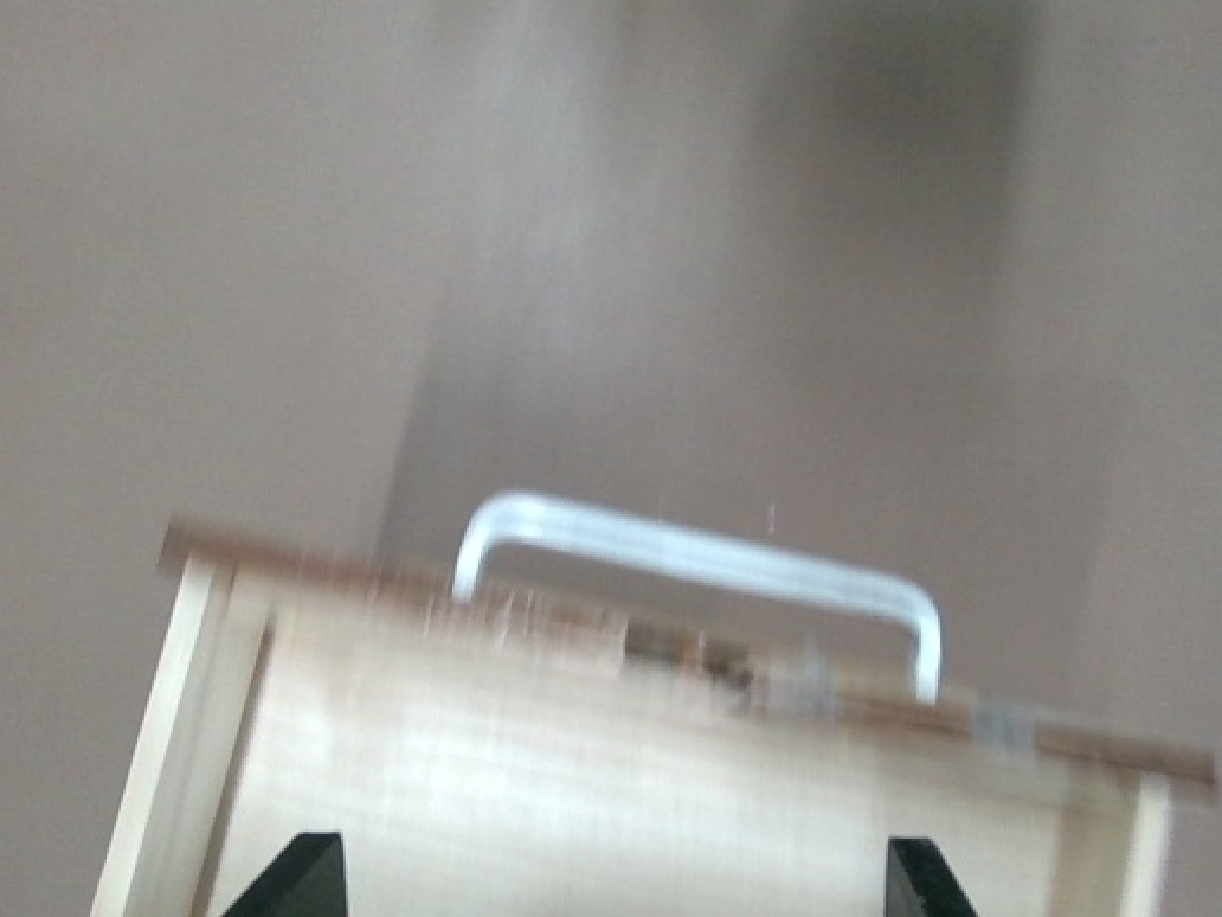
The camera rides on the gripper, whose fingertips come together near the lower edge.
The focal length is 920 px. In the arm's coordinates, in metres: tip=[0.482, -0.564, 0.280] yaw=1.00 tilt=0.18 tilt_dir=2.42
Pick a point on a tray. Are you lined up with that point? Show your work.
Tray: pixel (619, 787)
Where the gripper would land: (633, 758)
Error right in the picture ≈ -0.005 m
Error up in the picture ≈ -0.010 m
Picture right, in the arm's axes = (cos(yaw), sin(yaw)) = (cos(1.00), sin(1.00)) = (0.540, 0.841)
Picture up, in the arm's axes = (-sin(yaw), cos(yaw)) = (-0.841, 0.540)
Move = error right * picture right + error up * picture up = -0.005 * (0.540, 0.841) + (-0.010) * (-0.841, 0.540) = (0.006, -0.010) m
Target = tip + move = (0.482, -0.564) + (0.006, -0.010) = (0.488, -0.574) m
Length of the move = sqrt(0.006^2 + (-0.010)^2) = 0.012 m
Lined up (within 0.02 m)? 0.012 < 0.02, so yes
